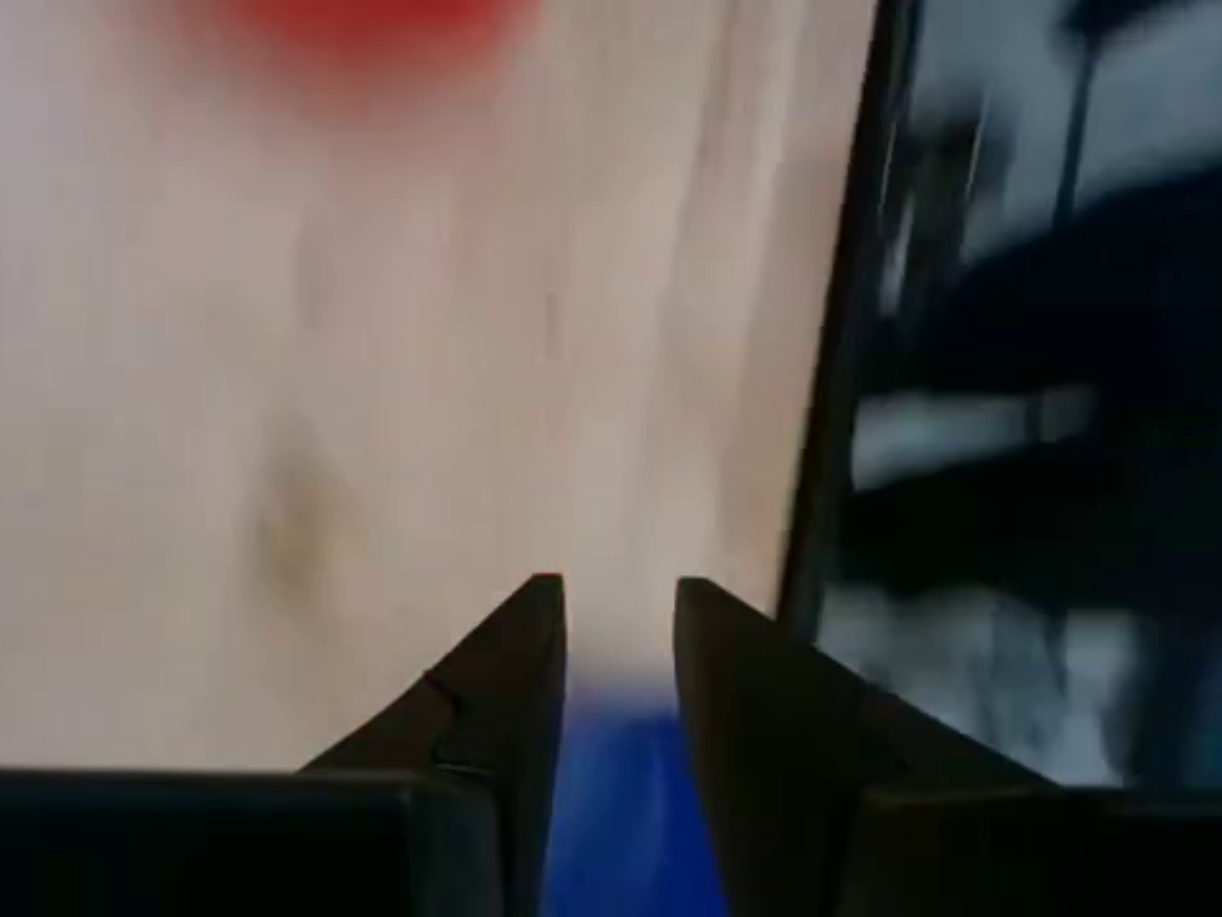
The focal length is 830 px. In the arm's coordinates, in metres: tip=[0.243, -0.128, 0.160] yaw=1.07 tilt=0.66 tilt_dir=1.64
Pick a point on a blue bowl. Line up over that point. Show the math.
Blue bowl: pixel (614, 783)
Spot straight below the gripper: (268, 523)
Gap right in the picture ≈ 0.139 m
Gap up in the picture ≈ -0.112 m
Picture right, in the arm's axes = (cos(yaw), sin(yaw)) = (cos(1.07), sin(1.07)) = (0.480, 0.877)
Picture up, in the arm's axes = (-sin(yaw), cos(yaw)) = (-0.877, 0.480)
Move = gap right × picture right + gap up × picture up = 0.139 × (0.480, 0.877) + (-0.112) × (-0.877, 0.480) = (0.165, 0.068) m
Goal = tip + move = (0.243, -0.128) + (0.165, 0.068) = (0.408, -0.060) m
Distance to move = √(0.165² + 0.068²) = 0.178 m
Already lined up (within 0.02 m)? 0.178 ≥ 0.02, so no
